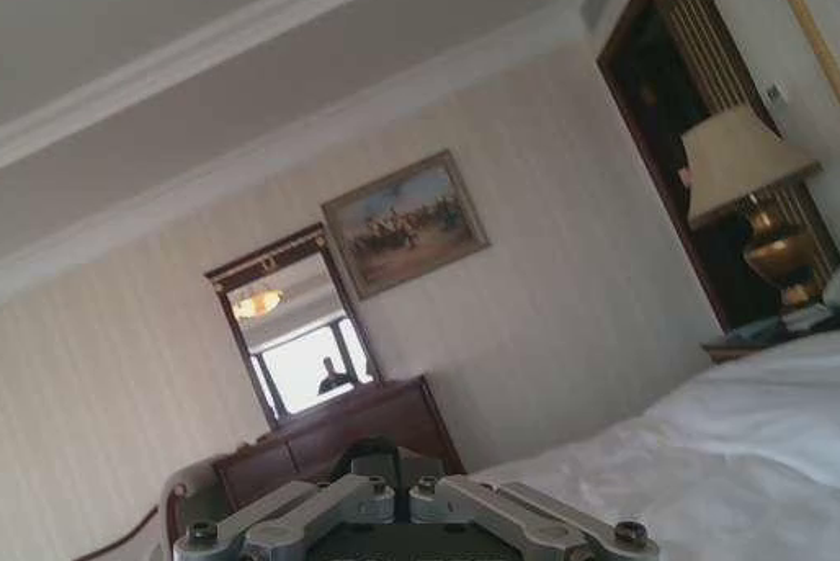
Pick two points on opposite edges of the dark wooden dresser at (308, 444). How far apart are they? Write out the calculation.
Physical size ≈ 112.6 cm
Edge pixels: (218, 459), (444, 423)
Size in pixels = √((444 − 218)² + (459 − 423)²) = 229 px
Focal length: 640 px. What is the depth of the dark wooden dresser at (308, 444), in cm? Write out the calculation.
Depth = focal length × physical size ÷ size in pixels = 640 × 112.6 ÷ 229 = 314.7 cm
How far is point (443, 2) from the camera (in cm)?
305.7
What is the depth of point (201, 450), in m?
3.665
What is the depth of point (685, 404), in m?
1.302
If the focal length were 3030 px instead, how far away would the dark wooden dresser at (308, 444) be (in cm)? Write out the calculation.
Depth = focal length × physical size ÷ size in pixels = 3030 × 112.6 ÷ 229 = 1489.9 cm
